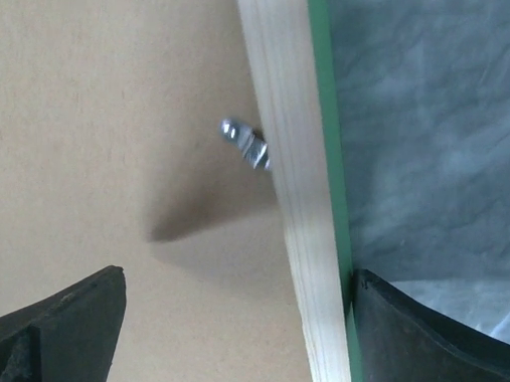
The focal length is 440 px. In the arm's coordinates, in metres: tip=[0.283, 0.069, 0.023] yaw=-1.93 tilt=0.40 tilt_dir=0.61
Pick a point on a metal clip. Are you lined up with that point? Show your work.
Metal clip: at (234, 130)
Going straight down, the gripper lands at: (248, 253)
Error right in the image: about -0.004 m
Error up in the image: about 0.048 m
Image right, in the arm's axes = (cos(yaw), sin(yaw)) = (cos(-1.93), sin(-1.93)) = (-0.352, -0.936)
Image up, in the arm's axes = (-sin(yaw), cos(yaw)) = (0.936, -0.352)
Move = error right * image right + error up * image up = -0.004 * (-0.352, -0.936) + 0.048 * (0.936, -0.352) = (0.046, -0.013) m
Target = tip + move = (0.283, 0.069) + (0.046, -0.013) = (0.329, 0.056) m
Length of the move = sqrt(0.046^2 + (-0.013)^2) = 0.048 m
Lined up (within 0.02 m)? 0.048 >= 0.02, so no
